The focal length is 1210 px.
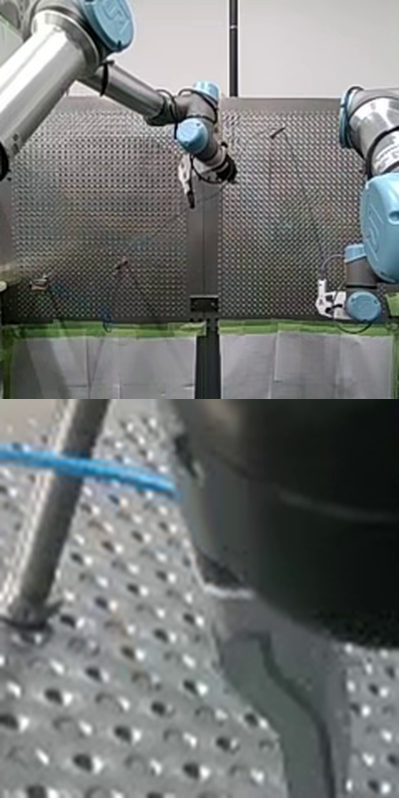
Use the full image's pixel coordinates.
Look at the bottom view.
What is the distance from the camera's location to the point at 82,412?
332mm

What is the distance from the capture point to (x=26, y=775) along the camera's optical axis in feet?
0.950

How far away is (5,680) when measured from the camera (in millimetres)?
325

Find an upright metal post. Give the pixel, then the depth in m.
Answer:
(73, 440), 0.335 m

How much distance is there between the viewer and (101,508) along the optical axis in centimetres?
45.1

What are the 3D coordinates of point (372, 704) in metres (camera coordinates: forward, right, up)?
(0.387, 0.054, -0.033)

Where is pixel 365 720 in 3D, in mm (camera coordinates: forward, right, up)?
(373, 50, -37)

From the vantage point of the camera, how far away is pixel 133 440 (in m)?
0.531

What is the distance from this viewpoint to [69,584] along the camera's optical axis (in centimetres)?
38.8

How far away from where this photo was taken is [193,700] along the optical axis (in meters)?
0.348

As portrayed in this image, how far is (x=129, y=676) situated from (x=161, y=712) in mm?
16

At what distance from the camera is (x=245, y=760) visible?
327mm
